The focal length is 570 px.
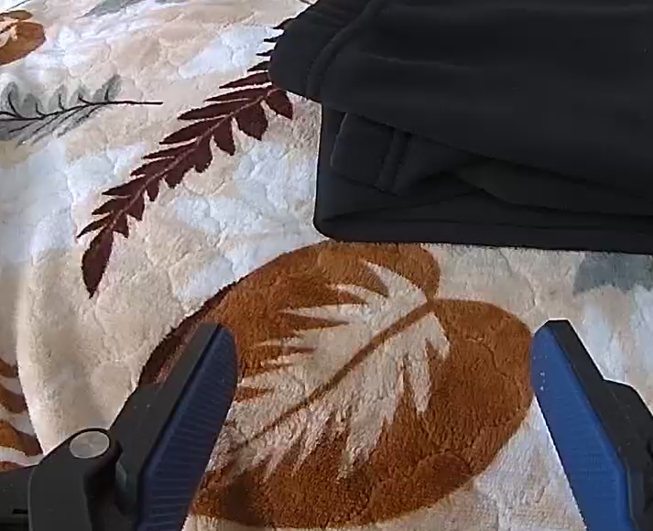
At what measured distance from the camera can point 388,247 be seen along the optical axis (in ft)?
0.732

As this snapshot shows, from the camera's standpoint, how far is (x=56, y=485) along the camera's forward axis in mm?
71

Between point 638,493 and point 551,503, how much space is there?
0.106 meters

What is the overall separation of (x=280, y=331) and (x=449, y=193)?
83mm

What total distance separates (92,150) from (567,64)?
0.783ft

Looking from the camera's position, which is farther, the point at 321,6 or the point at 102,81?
the point at 102,81

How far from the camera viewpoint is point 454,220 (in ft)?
0.705

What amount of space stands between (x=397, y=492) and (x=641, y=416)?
0.346 ft

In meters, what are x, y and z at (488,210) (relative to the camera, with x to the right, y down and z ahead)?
(0.062, -0.021, 0.211)

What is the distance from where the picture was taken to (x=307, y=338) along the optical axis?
0.667ft

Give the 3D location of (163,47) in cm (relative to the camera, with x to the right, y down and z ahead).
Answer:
(-10.6, -13.4, 32.6)

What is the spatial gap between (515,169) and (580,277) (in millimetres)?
49

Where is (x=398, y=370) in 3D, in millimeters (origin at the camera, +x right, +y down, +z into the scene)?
(24, 37, 192)

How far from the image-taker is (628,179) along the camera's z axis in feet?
0.604

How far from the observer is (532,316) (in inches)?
7.70

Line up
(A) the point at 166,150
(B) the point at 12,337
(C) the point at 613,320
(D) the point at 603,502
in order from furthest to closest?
(A) the point at 166,150 > (B) the point at 12,337 > (C) the point at 613,320 > (D) the point at 603,502

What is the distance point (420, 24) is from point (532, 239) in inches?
3.99

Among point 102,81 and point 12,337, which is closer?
point 12,337

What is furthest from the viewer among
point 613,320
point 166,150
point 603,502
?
point 166,150

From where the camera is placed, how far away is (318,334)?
8.03 inches

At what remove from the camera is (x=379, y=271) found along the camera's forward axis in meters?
0.217

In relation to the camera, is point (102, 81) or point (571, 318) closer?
point (571, 318)

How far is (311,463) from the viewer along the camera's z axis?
0.178 m
